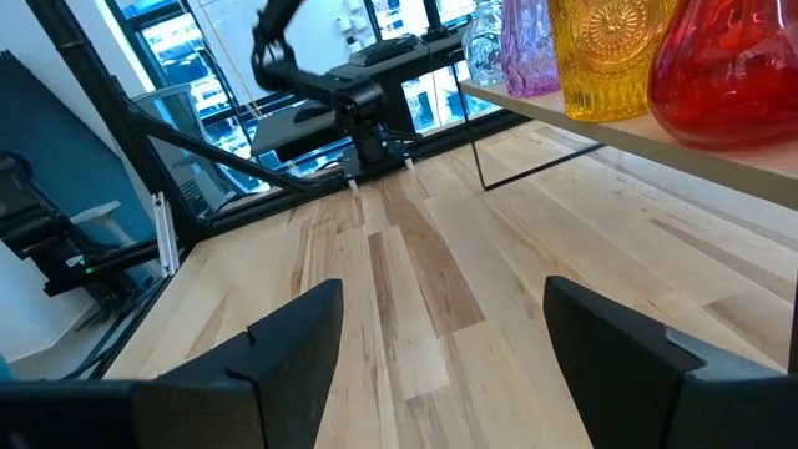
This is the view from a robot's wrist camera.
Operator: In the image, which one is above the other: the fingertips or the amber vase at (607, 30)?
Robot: The amber vase at (607, 30).
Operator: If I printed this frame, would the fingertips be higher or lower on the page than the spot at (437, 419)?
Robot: Higher.
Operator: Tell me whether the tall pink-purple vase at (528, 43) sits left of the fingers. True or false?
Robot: False.
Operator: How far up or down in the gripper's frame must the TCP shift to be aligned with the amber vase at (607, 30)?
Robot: 77 millimetres up.
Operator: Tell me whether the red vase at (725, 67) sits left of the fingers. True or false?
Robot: False.
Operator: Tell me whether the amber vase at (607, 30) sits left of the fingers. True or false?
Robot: False.
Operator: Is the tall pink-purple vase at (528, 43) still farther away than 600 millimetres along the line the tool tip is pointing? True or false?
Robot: False.
